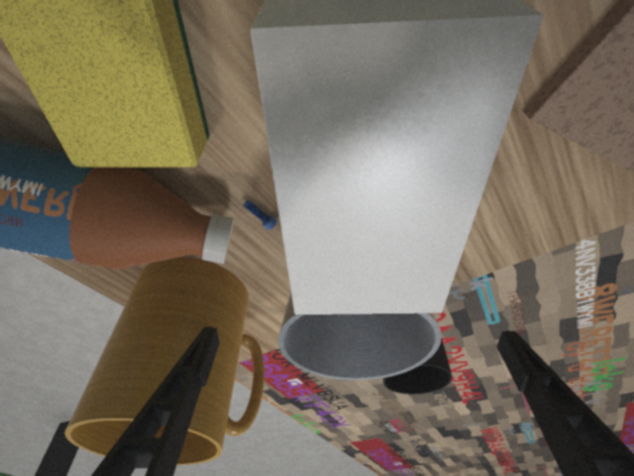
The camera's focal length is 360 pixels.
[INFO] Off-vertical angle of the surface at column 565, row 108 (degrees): 90 deg
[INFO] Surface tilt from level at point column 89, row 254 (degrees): 3 deg
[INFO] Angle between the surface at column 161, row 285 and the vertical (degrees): 1 deg
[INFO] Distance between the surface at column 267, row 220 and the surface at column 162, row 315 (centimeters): 9.8 centimetres
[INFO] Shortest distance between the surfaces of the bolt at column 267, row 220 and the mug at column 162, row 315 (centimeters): 6.5 centimetres
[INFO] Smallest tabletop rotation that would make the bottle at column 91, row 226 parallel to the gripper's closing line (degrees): 17 deg
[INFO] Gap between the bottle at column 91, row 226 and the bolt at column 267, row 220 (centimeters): 1.2 centimetres
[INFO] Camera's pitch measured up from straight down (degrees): 45 deg
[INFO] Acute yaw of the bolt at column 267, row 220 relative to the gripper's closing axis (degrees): 52 deg
